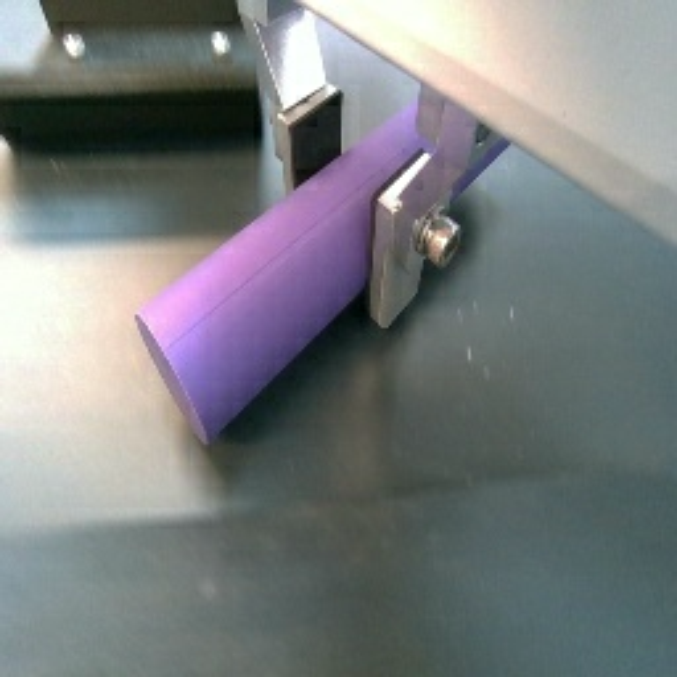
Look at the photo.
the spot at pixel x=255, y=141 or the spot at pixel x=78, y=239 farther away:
spot at pixel x=255, y=141
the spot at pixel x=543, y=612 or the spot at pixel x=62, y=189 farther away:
spot at pixel x=62, y=189
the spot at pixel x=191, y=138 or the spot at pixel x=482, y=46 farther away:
spot at pixel x=191, y=138
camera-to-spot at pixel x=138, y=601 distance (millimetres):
81
